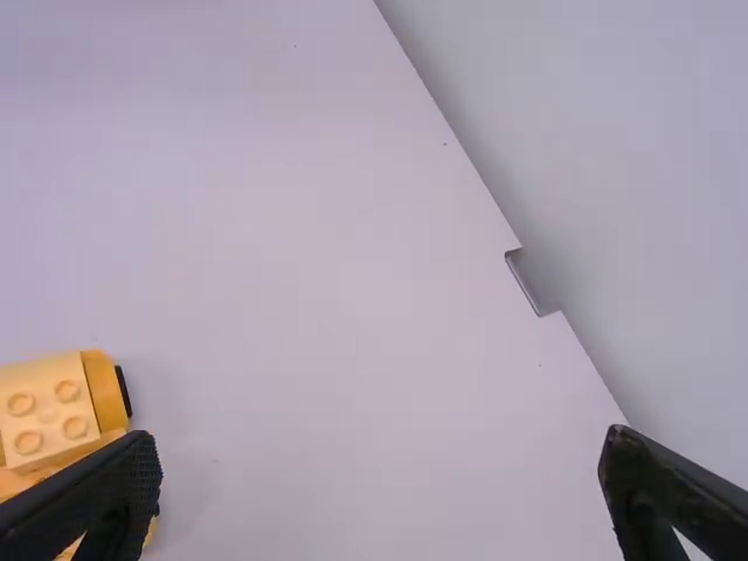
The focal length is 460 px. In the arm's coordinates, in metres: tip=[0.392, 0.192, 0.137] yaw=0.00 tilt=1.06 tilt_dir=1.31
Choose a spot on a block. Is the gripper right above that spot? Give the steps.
Block: pixel (48, 417)
Where the gripper would land: (237, 519)
Offset right in the picture ≈ -0.088 m
Offset up in the picture ≈ 0.033 m
Picture right, in the arm's axes = (cos(yaw), sin(yaw)) = (cos(0.00), sin(0.00)) = (1.000, 0.000)
Picture up, in the arm's axes = (-sin(yaw), cos(yaw)) = (0.000, 1.000)
Move = offset right * picture right + offset up * picture up = -0.088 * (1.000, 0.000) + 0.033 * (0.000, 1.000) = (-0.088, 0.033) m
New position = tip + move = (0.392, 0.192) + (-0.088, 0.033) = (0.304, 0.225) m
Length of the move = sqrt((-0.088)^2 + 0.033^2) = 0.094 m
Lined up (within 0.02 m)? 0.094 >= 0.02, so no
